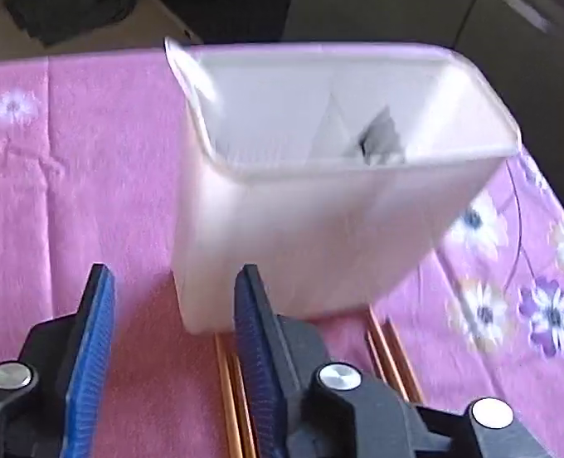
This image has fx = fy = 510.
(1) Any idea how far the spot at (225, 18) is from the white plastic utensil holder at (319, 194) in centimetres? Roughly is fine. Digits only.
Solution: 129
(2) Any idea how far the spot at (153, 341) is from the spot at (196, 249) in centimetres? Roughly is fine. Digits only.
Solution: 10
(3) Any idea how far the spot at (435, 339) is from the spot at (301, 118) in centimetres? Roughly is fine. Digits only.
Solution: 19
(4) Any idea how far the spot at (289, 101) is from the spot at (115, 98) in centimetres? Roughly is fine. Digits only.
Solution: 22
(5) Out of the spot at (115, 98) and the white plastic utensil holder at (319, 194), which one is the farther away?
Solution: spot at (115, 98)
